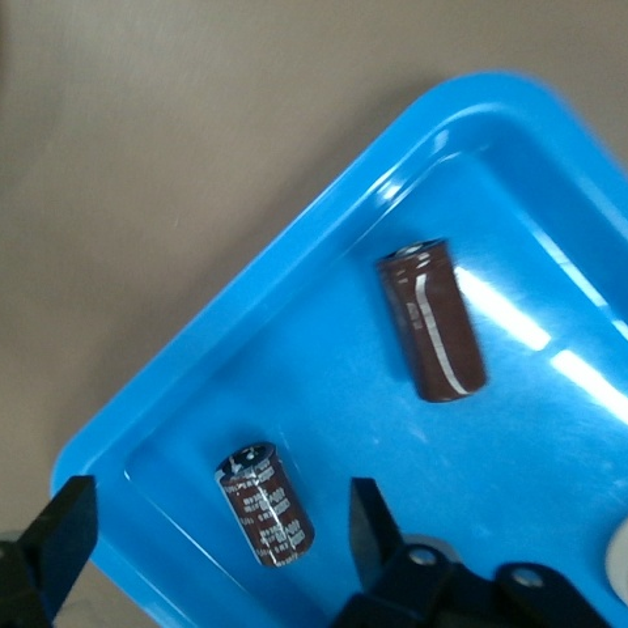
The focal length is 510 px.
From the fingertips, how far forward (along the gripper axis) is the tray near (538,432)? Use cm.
About 6.4 centimetres.
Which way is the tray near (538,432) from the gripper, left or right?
Right.
